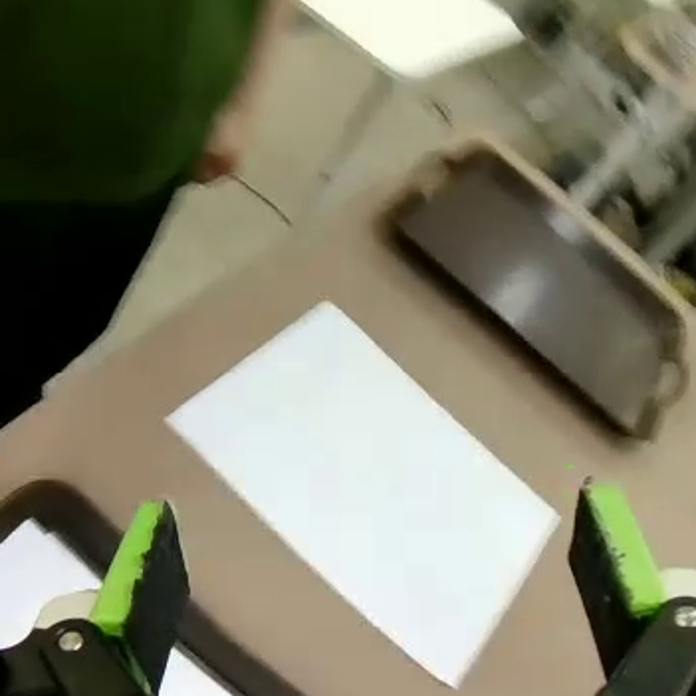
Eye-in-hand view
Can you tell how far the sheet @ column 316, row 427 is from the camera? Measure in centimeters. 57.2 cm
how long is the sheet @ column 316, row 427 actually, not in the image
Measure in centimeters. 29.8 cm
